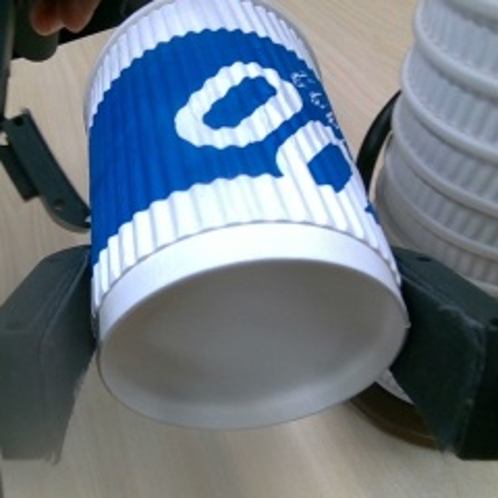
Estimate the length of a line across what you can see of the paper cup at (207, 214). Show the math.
Physical size ~ 5.0 cm
Opposite edges: (92, 219), (370, 207)
Size in the image = sqrt((370 - 92)**2 + (219 - 207)**2) = 278 px
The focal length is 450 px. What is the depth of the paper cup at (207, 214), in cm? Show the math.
Distance from the camera = focal length * physical size / size in the image = 450 * 5.0 / 278 = 8.1 cm
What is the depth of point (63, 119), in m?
0.408
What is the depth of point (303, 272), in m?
0.069
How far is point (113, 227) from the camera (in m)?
0.080
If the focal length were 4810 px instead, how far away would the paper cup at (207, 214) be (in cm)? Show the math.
Distance from the camera = focal length * physical size / size in the image = 4810 * 5.0 / 278 = 86.5 cm
